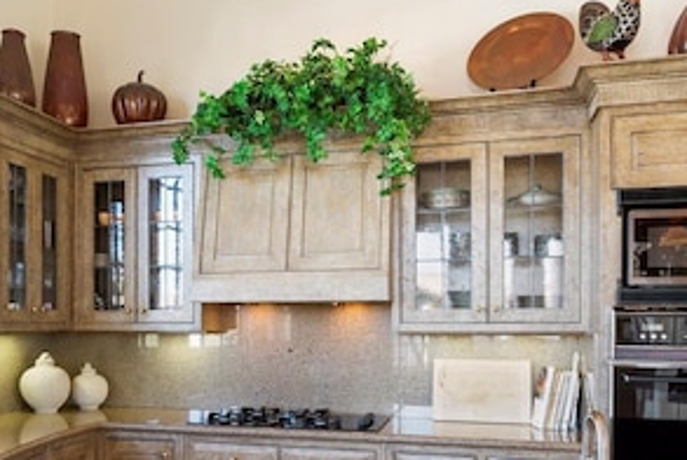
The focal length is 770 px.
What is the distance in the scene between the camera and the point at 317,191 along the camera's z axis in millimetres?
3812

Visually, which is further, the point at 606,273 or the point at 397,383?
the point at 397,383

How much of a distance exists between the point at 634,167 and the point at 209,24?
7.79ft

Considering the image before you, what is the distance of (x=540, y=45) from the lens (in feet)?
13.0

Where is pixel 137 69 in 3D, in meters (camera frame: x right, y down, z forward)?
(-1.20, -0.92, 4.45)

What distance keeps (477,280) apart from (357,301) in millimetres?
561

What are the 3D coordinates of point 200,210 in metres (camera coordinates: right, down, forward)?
(-0.73, -0.10, 3.89)

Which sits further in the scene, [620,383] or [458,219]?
[458,219]

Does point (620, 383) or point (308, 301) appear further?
point (308, 301)

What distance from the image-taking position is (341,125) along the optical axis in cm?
370

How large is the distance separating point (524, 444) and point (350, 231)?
1.23 meters

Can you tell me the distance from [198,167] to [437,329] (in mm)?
1433

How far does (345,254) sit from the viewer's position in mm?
3729

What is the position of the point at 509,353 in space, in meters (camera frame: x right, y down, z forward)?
(0.80, 0.62, 3.97)

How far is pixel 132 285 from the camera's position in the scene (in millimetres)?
3931

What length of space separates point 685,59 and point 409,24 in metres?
1.41

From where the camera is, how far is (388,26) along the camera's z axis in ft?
13.9

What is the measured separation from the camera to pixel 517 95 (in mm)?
3702

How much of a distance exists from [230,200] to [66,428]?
4.50ft

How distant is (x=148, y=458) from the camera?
11.7 feet

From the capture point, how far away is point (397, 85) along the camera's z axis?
3614mm
